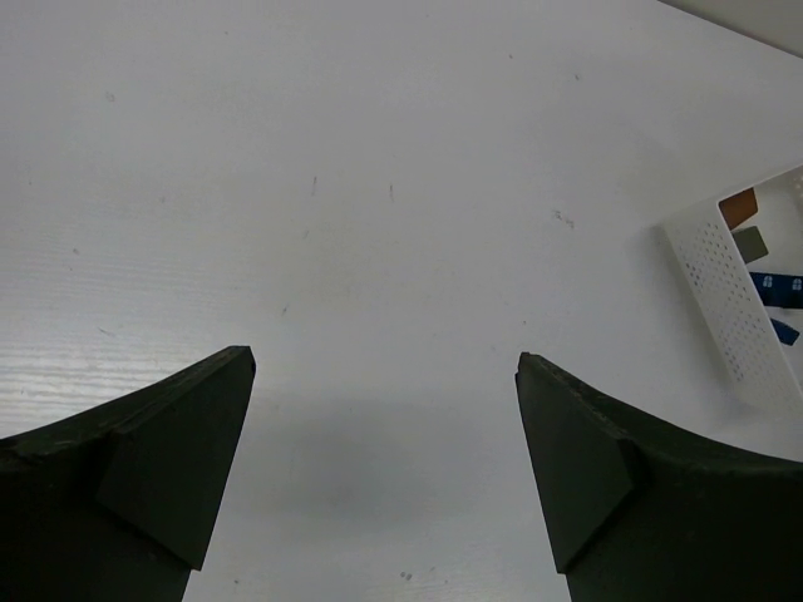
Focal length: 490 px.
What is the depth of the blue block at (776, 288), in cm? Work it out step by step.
Physical size ≈ 3.6 cm
Edge pixels: (776, 274), (776, 306)
Apparent size = 306 - 274 = 32 px
Distance = focal length × physical size / apparent size = 490 × 3.6 / 32 = 55.1 cm
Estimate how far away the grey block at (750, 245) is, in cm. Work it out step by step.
Physical size ≈ 3.7 cm
Edge pixels: (744, 229), (756, 259)
Apparent size = √((756 - 744)² + (259 - 229)²) = 32 px
Distance = focal length × physical size / apparent size = 490 × 3.7 / 32 = 56.7 cm
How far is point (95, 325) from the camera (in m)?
0.315
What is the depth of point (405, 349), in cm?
38.7
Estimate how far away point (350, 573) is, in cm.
34.0
